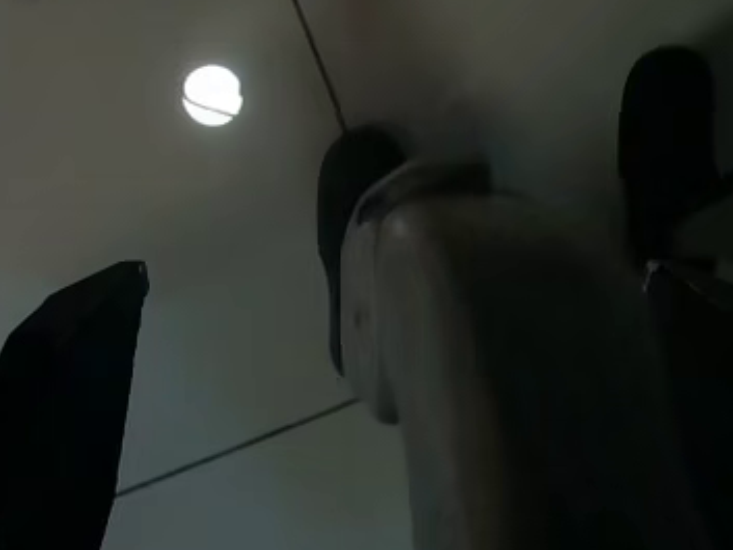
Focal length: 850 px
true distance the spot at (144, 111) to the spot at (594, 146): 13 in
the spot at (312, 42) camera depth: 24 in
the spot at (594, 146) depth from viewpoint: 25 in
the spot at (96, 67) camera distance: 23 in
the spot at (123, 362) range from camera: 4 in
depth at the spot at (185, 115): 24 in
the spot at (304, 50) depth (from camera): 24 in
